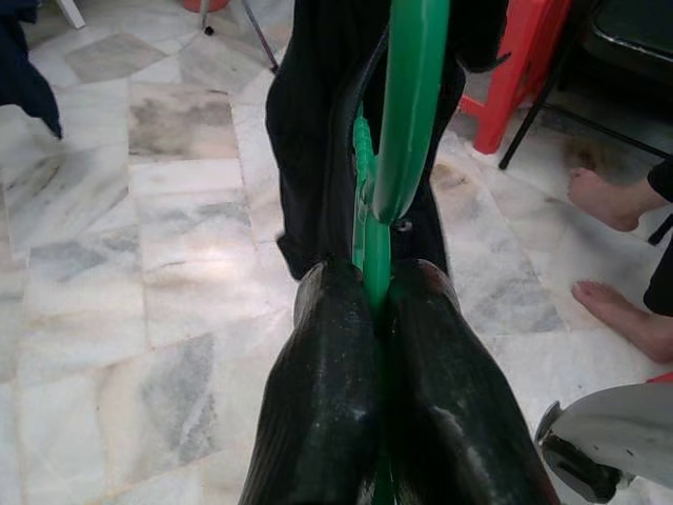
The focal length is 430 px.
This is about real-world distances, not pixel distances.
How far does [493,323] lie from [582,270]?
28.8 centimetres

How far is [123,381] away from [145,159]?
625 millimetres

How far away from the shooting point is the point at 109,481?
77.8 centimetres

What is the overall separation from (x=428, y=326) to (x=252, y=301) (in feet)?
3.052

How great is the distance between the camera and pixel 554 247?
1098 millimetres

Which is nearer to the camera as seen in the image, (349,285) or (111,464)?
(349,285)

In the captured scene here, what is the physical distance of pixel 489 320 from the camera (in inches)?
38.71

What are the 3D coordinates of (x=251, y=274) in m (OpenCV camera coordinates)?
(-0.214, 0.056, 0.999)

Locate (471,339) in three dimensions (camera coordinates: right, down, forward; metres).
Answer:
(0.020, 0.014, 0.065)

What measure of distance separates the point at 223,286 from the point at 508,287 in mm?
681

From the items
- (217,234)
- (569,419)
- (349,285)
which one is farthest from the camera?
(217,234)

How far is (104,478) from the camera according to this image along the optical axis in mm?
779

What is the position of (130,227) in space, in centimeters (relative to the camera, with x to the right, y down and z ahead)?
(-53.6, -5.6, 106.6)

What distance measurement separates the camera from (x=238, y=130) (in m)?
1.249

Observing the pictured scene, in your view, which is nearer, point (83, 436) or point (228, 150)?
point (83, 436)

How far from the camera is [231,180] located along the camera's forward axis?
1.149m

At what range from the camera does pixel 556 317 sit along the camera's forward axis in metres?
0.988

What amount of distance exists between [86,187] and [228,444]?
78.8cm

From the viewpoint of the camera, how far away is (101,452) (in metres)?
0.801

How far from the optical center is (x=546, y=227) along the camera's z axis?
1133 mm

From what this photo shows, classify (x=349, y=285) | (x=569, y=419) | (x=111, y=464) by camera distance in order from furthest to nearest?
(x=111, y=464), (x=569, y=419), (x=349, y=285)

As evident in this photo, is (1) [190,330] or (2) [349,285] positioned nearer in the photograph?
(2) [349,285]

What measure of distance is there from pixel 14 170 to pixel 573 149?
5.324 feet
